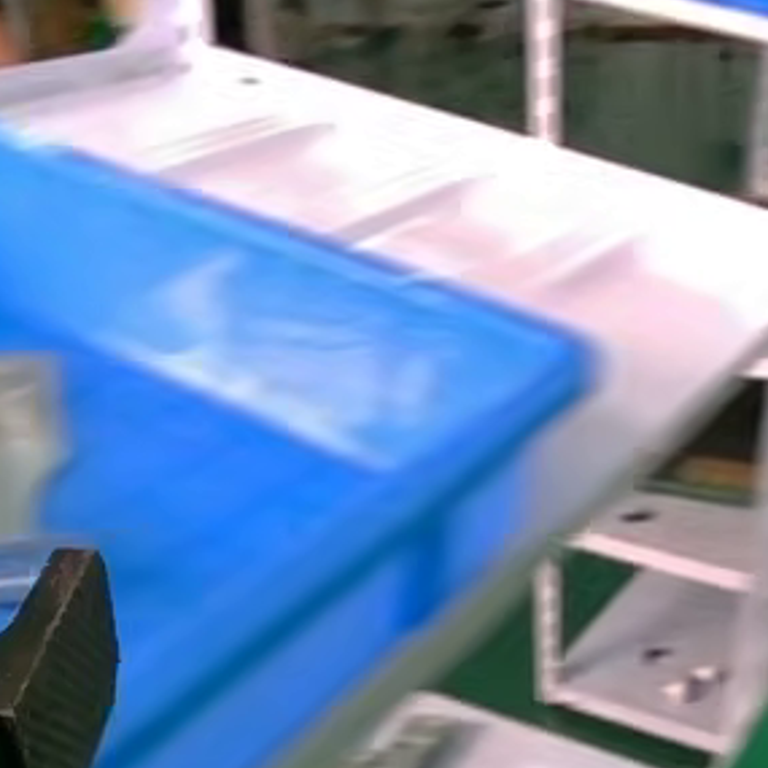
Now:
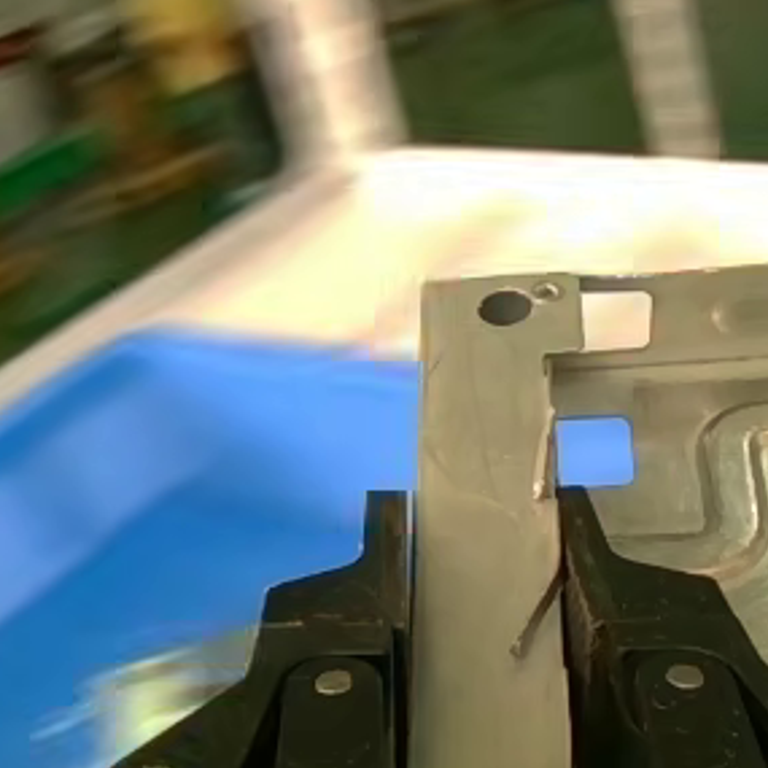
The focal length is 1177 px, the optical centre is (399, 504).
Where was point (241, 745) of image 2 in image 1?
on the gripper
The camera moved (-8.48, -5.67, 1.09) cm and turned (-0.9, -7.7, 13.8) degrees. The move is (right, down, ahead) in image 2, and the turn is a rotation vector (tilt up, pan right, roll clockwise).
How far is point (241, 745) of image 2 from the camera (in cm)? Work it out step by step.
Match in image 1: it moves with the camera, so can't triangulate
Depth by eye ~ 11.3 cm
